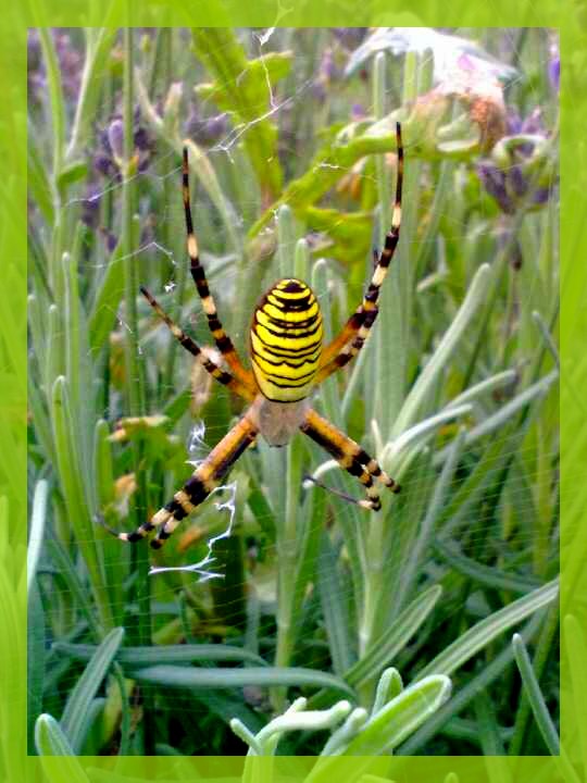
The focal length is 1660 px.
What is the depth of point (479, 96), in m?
0.180
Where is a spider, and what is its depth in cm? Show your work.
Location: (277, 374)
Opposite edges: (157, 547), (398, 123)
Size in the image = √((398 - 157)² + (547 - 123)²) = 488 px
True size ≈ 5.2 cm
Distance = focal length × true size / size in the image = 1660 × 5.2 / 488 = 17.7 cm
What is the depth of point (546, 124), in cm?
19.7
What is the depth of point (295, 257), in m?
0.168
